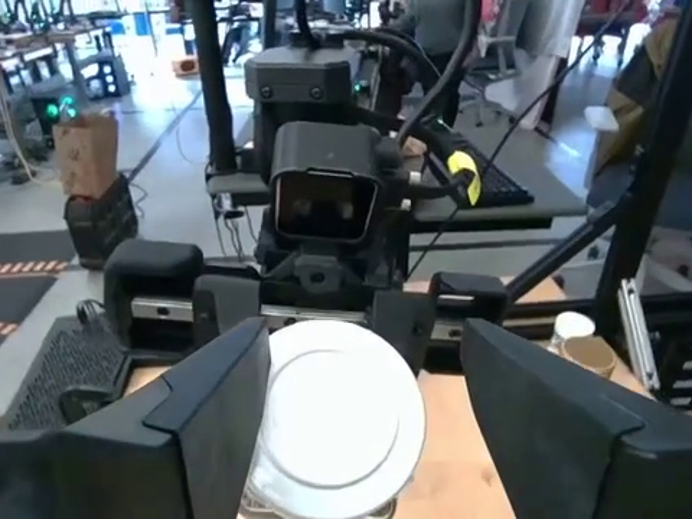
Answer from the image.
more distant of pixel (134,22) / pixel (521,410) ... pixel (134,22)
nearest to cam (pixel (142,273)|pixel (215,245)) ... pixel (142,273)
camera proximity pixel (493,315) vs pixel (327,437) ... pixel (327,437)
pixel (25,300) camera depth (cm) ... 212.0
